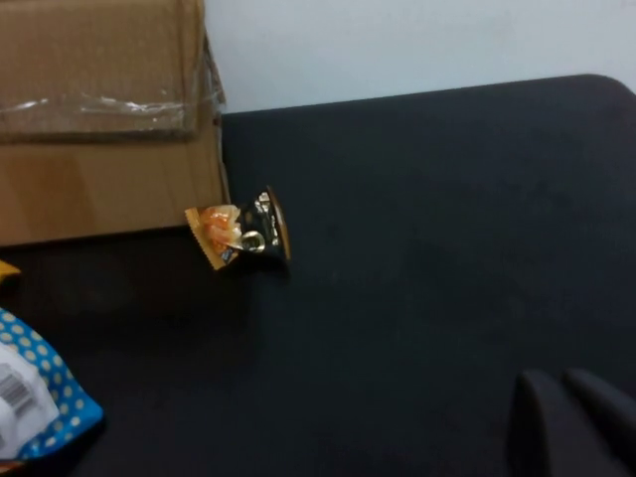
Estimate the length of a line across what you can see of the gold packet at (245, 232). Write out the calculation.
True span ≈ 7.0 cm
Edges: (200, 245), (284, 222)
Apparent span = sqrt((284 - 200)^2 + (245 - 222)^2) = 87 px
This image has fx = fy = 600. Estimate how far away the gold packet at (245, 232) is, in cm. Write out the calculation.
Depth = focal length * true span / apparent span = 600 * 7.0 / 87 = 48.3 cm
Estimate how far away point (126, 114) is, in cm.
40.6
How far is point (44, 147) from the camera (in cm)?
42.7
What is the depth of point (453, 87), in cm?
68.8
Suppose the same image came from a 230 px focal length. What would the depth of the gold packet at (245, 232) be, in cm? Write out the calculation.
Depth = focal length * true span / apparent span = 230 * 7.0 / 87 = 18.5 cm
